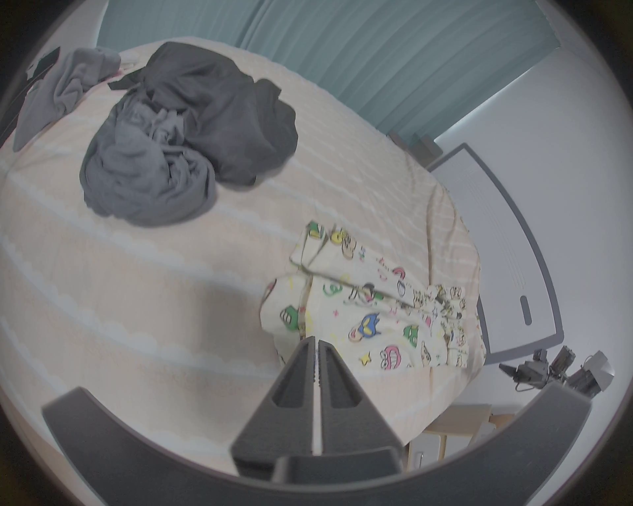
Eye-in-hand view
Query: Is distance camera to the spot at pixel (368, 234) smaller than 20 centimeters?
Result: no
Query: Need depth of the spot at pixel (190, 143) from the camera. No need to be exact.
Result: 14 centimeters
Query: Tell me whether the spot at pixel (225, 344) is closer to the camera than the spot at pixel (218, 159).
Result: yes
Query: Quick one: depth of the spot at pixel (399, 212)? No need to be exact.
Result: 47 centimeters
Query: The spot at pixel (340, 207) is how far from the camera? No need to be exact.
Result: 30 centimeters
